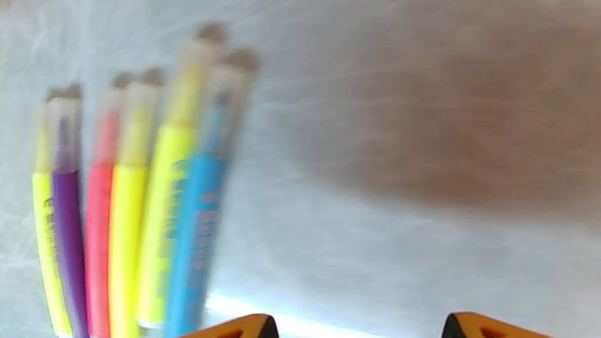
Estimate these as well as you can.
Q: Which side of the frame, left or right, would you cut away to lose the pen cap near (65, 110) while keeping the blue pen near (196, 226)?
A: left
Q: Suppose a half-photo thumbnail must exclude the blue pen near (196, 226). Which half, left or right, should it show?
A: right
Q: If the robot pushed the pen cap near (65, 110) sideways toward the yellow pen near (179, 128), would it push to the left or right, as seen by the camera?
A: right
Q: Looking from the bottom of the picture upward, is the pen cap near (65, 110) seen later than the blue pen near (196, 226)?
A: yes
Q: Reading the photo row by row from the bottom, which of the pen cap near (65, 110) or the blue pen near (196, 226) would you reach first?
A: the blue pen
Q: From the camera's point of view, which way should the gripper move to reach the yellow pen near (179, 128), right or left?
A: left
